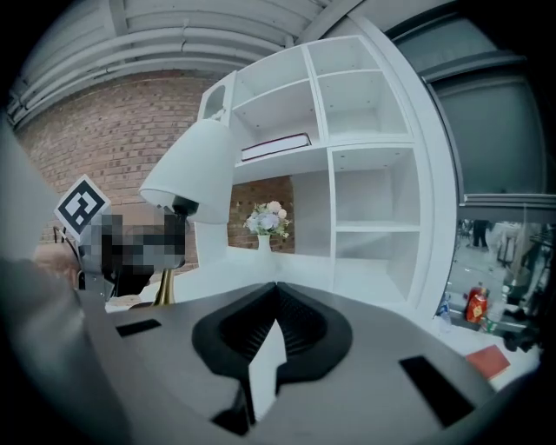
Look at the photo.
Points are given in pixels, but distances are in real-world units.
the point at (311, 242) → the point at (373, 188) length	66.2 centimeters
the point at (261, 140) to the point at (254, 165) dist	32.3 centimeters
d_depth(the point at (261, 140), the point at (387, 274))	24.2 centimeters
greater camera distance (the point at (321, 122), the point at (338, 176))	the point at (338, 176)
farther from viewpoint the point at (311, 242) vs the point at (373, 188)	the point at (311, 242)
